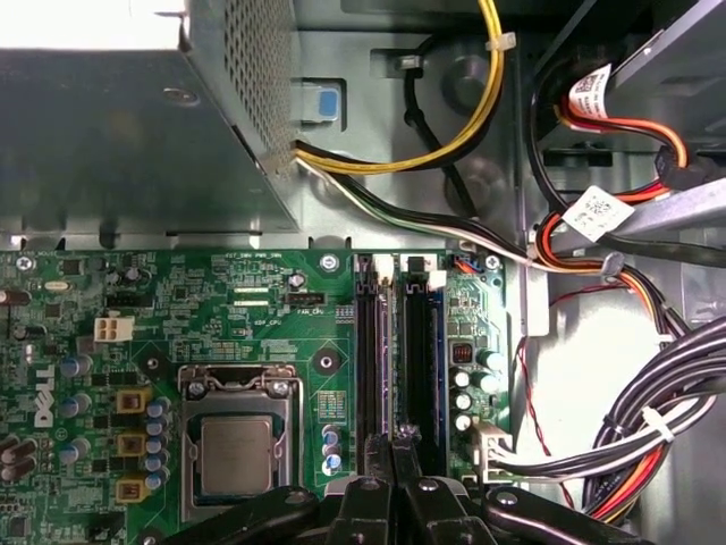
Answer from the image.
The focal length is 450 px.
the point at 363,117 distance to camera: 0.22 metres
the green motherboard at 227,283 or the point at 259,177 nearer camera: the point at 259,177
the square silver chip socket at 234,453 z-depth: 0.19 metres
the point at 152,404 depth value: 0.18 metres
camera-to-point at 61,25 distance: 0.06 metres
